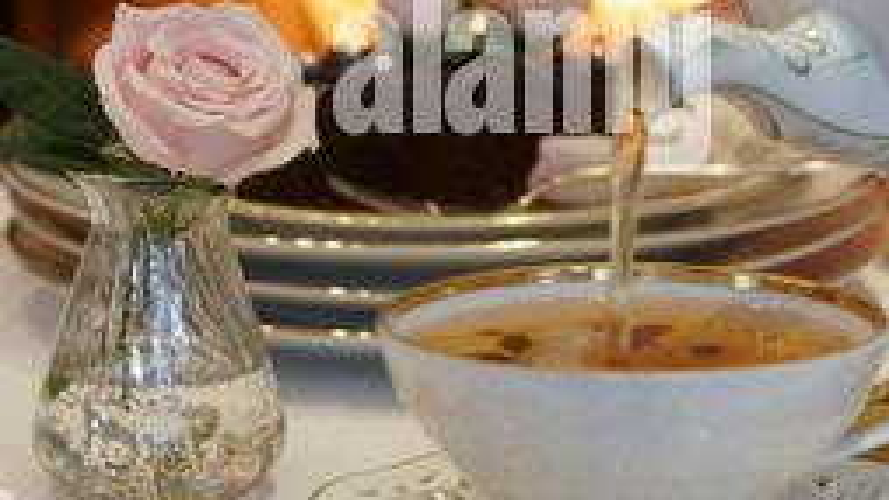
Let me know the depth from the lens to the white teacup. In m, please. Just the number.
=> 0.9
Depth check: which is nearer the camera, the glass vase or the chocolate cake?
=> glass vase
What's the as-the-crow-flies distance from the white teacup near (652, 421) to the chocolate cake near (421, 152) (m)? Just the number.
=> 0.4
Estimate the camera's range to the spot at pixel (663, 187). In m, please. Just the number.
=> 1.3
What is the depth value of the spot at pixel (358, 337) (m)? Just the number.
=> 1.2
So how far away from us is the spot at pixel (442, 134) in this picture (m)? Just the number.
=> 1.3
